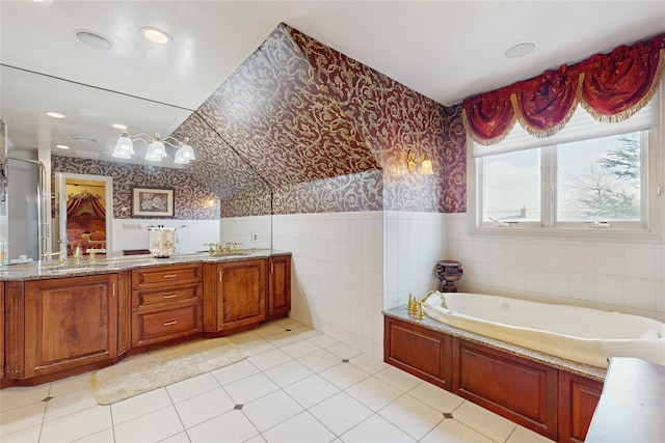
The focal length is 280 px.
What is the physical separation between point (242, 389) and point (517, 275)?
2580 mm

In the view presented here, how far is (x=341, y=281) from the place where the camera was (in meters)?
2.98

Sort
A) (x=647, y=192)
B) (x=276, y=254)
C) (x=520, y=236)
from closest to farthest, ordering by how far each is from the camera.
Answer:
(x=647, y=192)
(x=520, y=236)
(x=276, y=254)

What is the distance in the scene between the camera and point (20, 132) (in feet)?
8.05

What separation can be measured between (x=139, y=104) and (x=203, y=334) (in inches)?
95.0

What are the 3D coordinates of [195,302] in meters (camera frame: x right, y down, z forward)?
(-1.40, 0.83, 2.92)

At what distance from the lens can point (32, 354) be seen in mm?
2084

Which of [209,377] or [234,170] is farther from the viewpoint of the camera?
[234,170]

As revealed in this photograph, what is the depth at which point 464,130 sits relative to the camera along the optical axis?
9.80 feet

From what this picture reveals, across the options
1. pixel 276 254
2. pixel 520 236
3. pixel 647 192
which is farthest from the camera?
pixel 276 254

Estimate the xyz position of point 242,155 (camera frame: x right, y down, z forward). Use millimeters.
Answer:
(-1124, -831, 3557)

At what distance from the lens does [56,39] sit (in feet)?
6.20

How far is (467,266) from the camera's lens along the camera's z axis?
3035mm

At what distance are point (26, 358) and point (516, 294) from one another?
4.02 m

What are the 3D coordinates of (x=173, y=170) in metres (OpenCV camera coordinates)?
(-1.77, -0.56, 3.16)

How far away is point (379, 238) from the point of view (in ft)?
8.52

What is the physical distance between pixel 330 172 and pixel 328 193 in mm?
229

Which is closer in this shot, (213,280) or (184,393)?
(184,393)

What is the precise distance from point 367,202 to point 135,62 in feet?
7.14

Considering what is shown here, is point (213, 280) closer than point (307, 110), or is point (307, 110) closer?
point (307, 110)

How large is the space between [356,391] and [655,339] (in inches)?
69.9

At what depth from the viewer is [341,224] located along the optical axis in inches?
117

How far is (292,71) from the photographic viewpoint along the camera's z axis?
2.24m
